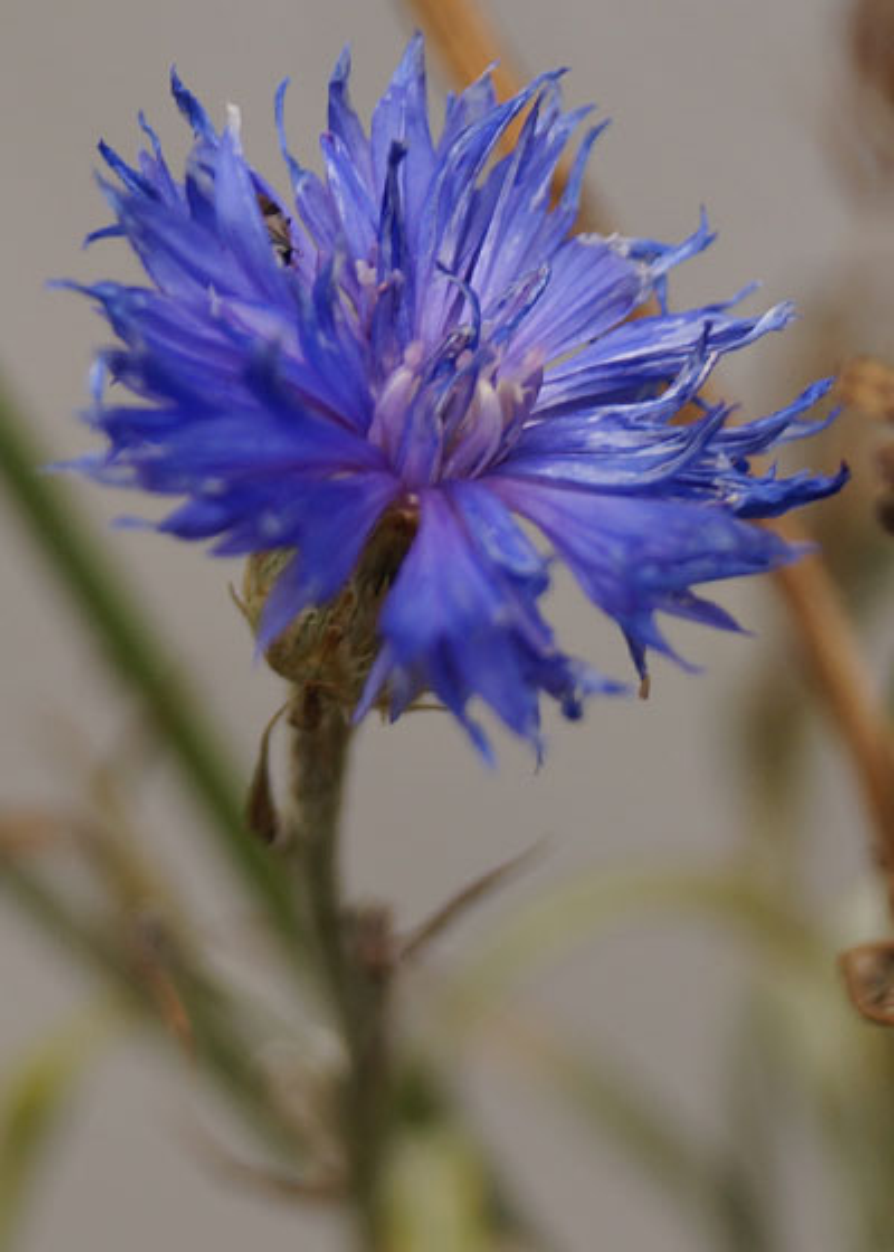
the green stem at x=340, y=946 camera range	14 cm
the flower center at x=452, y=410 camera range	12 cm
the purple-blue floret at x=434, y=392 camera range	12 cm
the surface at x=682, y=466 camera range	12 cm
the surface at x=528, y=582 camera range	12 cm
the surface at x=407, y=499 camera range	12 cm
